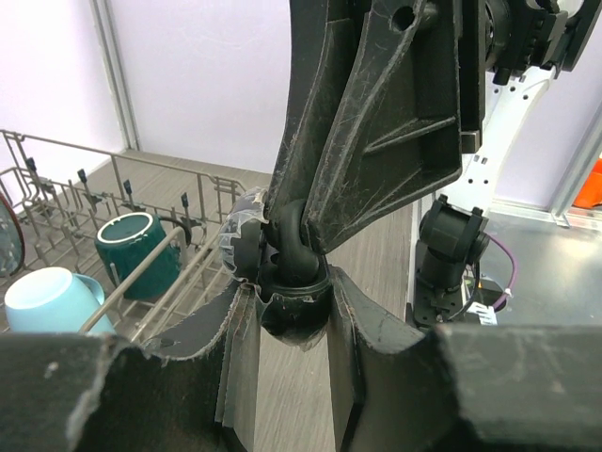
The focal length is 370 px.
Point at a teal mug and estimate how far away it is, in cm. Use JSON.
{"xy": [132, 250], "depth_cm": 43.8}
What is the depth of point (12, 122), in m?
0.661
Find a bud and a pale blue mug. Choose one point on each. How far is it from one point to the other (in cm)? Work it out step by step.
Bud: at (288, 247), depth: about 11.2 cm
Pale blue mug: at (47, 297), depth: about 33.8 cm
Offset across the image: about 23.9 cm
Depth offset = 33.8 - 11.2 = 22.6 cm
Straight-line distance = sqrt(offset across the image^2 + depth offset^2) = sqrt(23.9^2 + 22.6^2) = 32.9 cm
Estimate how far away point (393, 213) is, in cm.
74.2
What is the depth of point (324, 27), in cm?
13.8
